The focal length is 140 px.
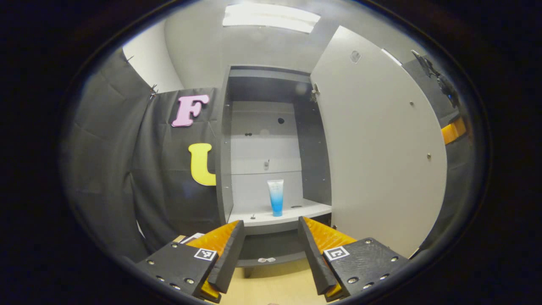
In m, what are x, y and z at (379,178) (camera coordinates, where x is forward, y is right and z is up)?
(0.229, 0.250, -0.063)

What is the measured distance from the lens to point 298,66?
6.373 ft

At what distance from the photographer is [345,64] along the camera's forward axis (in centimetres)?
28.0

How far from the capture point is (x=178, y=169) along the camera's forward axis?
2.563 feet

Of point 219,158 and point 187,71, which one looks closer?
point 219,158

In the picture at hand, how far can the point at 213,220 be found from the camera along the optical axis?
75.0 cm

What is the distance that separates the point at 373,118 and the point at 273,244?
2.091 feet

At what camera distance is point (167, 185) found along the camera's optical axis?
722 mm

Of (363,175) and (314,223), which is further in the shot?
(363,175)

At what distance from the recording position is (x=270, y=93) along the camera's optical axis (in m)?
0.662

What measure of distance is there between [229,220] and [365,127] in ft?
1.614

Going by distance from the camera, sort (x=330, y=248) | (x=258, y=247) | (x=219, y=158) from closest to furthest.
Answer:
(x=330, y=248) → (x=219, y=158) → (x=258, y=247)

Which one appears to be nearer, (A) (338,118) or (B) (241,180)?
(A) (338,118)

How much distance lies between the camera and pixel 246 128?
2.392 feet

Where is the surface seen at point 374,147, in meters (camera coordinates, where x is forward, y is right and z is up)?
(0.246, 0.246, 0.018)

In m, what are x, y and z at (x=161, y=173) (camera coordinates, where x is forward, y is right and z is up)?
(0.727, -0.770, -0.155)

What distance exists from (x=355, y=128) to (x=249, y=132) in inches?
21.36

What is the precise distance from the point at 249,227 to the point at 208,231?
41.3 cm

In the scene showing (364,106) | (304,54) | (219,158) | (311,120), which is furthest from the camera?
(304,54)

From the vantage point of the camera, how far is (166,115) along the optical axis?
847 millimetres

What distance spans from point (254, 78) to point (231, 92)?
0.162 meters

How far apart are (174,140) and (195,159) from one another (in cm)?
26.4

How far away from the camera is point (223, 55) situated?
61.51 inches
